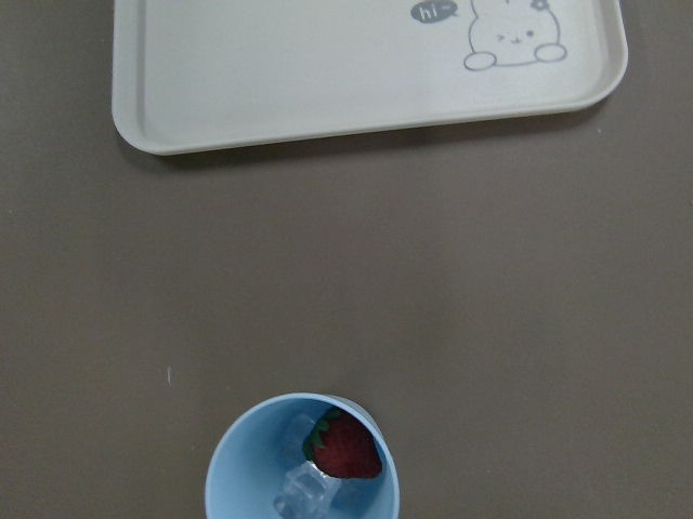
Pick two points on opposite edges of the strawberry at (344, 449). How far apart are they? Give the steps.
True size ≈ 3.8 cm
Opposite edges: (315, 425), (377, 475)
Size in the image = √((377 - 315)² + (475 - 425)²) = 80 px
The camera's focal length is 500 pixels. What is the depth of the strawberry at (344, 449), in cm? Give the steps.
Distance from the camera = focal length × true size / size in the image = 500 × 3.8 / 80 = 23.8 cm
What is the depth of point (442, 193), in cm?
29.3
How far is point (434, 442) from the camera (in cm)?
27.0
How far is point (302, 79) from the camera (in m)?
0.313
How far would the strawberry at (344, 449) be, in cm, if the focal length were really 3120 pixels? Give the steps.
Distance from the camera = focal length × true size / size in the image = 3120 × 3.8 / 80 = 148.2 cm
